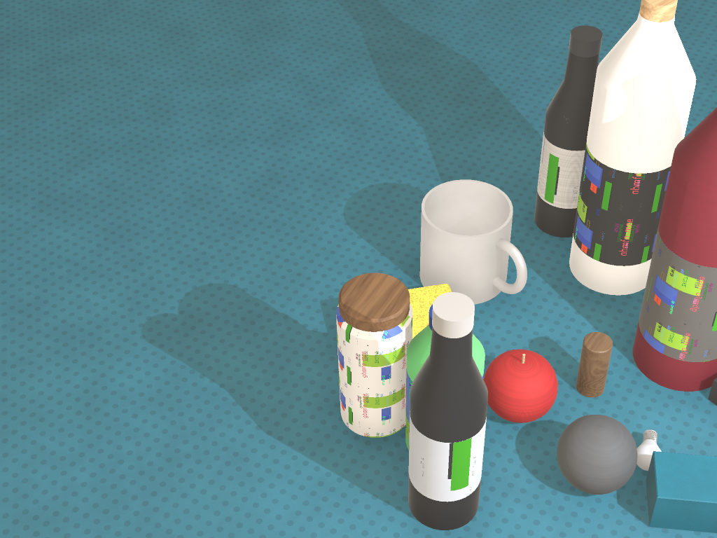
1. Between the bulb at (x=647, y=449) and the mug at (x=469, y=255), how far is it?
Roughly 251 mm in a straight line.
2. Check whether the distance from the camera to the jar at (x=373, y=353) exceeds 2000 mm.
no
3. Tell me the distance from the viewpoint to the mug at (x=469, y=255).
1091 mm from the camera.
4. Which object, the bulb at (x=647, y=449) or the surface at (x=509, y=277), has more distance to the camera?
The surface at (x=509, y=277) is farther.
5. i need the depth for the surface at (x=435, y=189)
Somewhere near 1132 mm.
